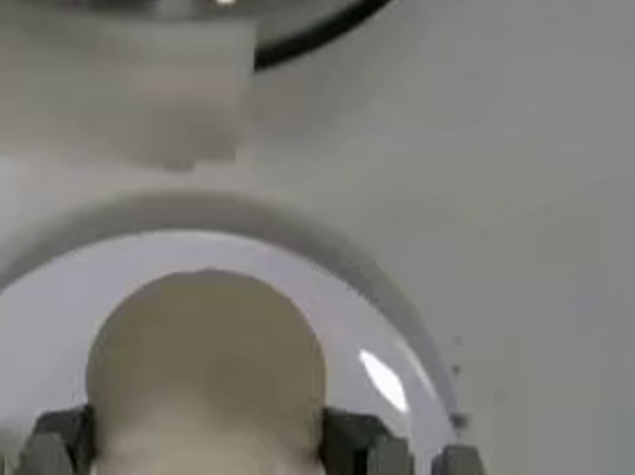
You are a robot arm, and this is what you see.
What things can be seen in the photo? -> There is a rounded beige object, dark gripper fingers, a white dish, a pale grey surface, a blurry pale shape and part of a black-rimmed object.
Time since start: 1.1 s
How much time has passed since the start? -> 1.1 seconds have passed since the start.
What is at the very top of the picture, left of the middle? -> It is part of an object with a curved black rim, cut off by the edge of the photo.
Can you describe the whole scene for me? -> A rounded, beige object is between dark gripper fingers at the bottom of the picture, above a shiny white dish. The dish sits on a plain pale grey surface. At the top left there is a blurry pale shape and part of something with a curved black rim.
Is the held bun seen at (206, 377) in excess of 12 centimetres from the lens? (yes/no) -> Yes
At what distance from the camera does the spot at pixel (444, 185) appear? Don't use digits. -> Forty-eight centimetres
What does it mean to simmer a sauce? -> Cooking it gently just below boiling.
